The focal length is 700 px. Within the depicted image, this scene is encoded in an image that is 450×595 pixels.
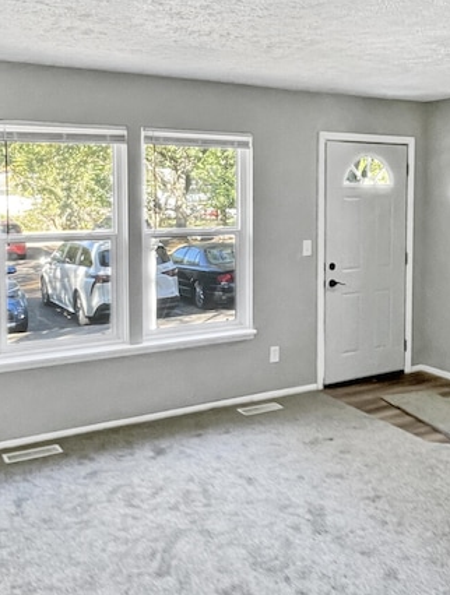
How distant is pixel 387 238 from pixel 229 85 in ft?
6.28

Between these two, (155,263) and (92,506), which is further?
(155,263)

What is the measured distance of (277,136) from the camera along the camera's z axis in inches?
205

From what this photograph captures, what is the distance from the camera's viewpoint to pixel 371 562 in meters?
2.94

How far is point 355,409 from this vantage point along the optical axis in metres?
5.09

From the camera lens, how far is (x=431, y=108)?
5997mm

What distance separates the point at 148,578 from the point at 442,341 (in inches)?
154

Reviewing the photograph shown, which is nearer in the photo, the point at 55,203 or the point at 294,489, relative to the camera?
the point at 294,489

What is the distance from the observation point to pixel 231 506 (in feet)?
11.6

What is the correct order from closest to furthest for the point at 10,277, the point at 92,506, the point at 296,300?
the point at 92,506 < the point at 10,277 < the point at 296,300

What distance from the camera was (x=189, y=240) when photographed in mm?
4981

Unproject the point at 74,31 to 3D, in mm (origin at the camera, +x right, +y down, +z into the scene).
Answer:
(-722, -1280, 3448)

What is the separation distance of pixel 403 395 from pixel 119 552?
3.00 m

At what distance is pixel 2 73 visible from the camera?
13.8ft

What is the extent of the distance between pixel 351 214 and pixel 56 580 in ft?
12.4

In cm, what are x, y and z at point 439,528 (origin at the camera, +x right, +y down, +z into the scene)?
(102, 110, 324)

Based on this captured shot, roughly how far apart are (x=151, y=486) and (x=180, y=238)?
1871mm

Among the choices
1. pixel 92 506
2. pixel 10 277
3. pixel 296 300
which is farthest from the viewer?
pixel 296 300

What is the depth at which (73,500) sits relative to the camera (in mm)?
3596

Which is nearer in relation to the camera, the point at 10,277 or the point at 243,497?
the point at 243,497

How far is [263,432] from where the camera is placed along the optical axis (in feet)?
15.2

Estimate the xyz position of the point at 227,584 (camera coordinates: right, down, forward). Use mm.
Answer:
(9, 1172, 2791)

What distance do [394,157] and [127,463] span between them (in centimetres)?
343
